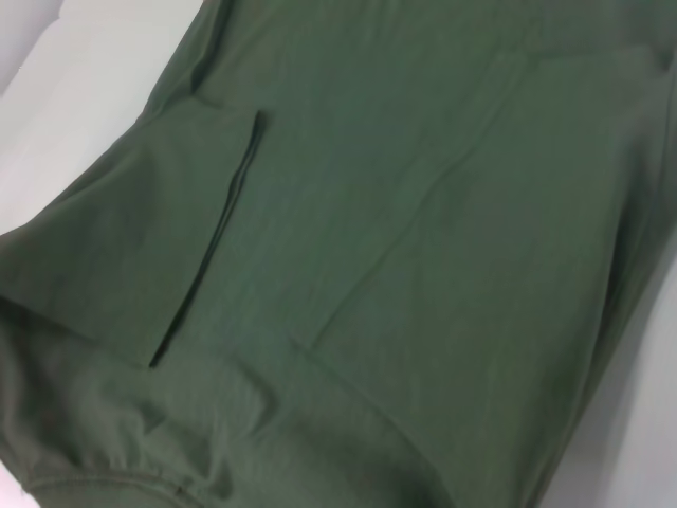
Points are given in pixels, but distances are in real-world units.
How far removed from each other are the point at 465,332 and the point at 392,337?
37 millimetres

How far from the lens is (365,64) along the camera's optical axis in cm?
39.9

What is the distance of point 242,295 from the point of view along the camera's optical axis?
368 mm

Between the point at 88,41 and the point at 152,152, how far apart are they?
0.300 metres

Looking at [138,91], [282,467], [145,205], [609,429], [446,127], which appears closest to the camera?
[609,429]

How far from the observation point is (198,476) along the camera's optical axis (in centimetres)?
32.3

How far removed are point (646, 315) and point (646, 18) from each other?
14.2 cm

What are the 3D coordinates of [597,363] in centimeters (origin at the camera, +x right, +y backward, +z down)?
(9.5, -24.4, 4.1)

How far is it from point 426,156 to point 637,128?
0.102m

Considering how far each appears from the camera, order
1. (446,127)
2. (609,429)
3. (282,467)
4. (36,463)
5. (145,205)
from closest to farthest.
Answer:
(609,429), (282,467), (446,127), (36,463), (145,205)

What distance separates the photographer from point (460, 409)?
0.840 ft

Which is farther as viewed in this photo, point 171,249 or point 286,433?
point 171,249

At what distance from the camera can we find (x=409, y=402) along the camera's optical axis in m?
0.269

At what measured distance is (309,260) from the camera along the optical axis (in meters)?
0.348

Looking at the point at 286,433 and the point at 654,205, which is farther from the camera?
the point at 286,433

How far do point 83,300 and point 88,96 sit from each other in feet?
0.903

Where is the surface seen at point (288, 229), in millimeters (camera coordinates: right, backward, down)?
(-33, -371, -16)

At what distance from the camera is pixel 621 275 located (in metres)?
0.250

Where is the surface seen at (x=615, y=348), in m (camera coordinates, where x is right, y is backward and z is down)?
(0.101, -0.242, 0.035)

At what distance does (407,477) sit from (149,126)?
1.186ft

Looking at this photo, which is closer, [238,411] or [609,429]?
[609,429]

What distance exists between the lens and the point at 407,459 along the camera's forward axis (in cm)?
26.4

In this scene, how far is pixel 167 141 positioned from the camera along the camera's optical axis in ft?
1.604
